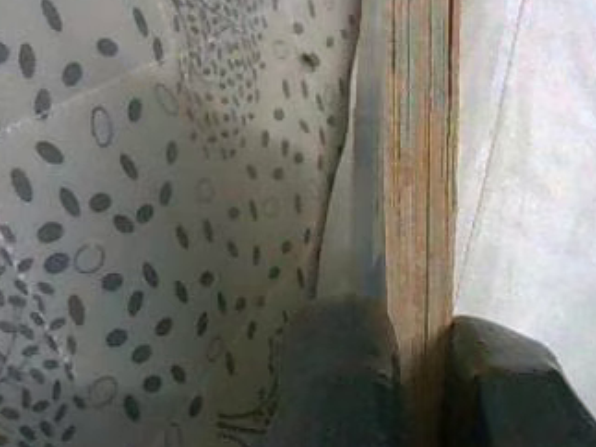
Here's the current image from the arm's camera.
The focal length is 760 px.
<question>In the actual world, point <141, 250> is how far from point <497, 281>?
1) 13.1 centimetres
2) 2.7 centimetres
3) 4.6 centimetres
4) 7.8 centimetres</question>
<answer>1</answer>
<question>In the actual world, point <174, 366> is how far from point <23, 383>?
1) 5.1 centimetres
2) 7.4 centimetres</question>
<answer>1</answer>
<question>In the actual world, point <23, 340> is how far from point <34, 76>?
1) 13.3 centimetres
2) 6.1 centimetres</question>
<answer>2</answer>
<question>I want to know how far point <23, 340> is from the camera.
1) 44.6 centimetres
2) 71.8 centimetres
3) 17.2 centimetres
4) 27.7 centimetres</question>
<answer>3</answer>
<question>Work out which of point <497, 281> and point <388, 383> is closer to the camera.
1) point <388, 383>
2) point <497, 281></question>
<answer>1</answer>
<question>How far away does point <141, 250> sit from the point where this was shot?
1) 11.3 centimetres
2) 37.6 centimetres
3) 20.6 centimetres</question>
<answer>3</answer>
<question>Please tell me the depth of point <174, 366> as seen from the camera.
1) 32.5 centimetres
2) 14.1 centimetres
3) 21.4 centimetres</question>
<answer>3</answer>
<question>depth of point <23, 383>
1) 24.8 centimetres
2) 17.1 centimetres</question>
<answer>2</answer>
